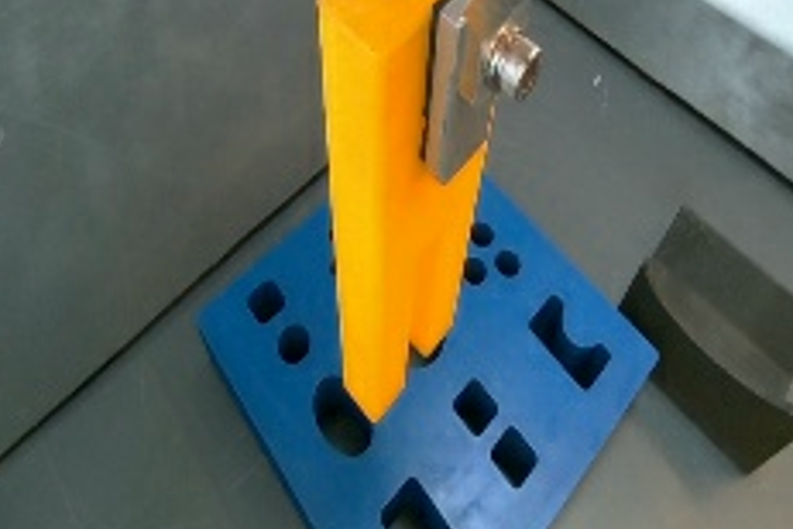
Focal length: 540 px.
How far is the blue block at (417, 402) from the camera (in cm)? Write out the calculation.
True size ≈ 22.7 cm
Edges: (303, 507), (568, 264)
Apparent size = √((568 − 303)² + (507 − 264)²) = 360 px
Depth = focal length × true size / apparent size = 540 × 22.7 / 360 = 34.0 cm
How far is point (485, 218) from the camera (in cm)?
41.8
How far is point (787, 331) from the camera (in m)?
0.407
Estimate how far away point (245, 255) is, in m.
0.456
